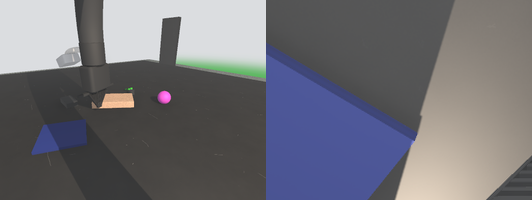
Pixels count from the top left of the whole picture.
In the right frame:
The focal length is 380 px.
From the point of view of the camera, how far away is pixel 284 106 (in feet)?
0.526

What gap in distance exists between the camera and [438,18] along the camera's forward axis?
0.438 ft

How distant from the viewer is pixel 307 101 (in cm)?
15.7

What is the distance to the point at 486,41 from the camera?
0.436 ft

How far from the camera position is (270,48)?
15.5 centimetres

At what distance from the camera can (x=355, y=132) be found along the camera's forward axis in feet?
0.521

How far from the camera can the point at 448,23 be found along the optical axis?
5.25 inches
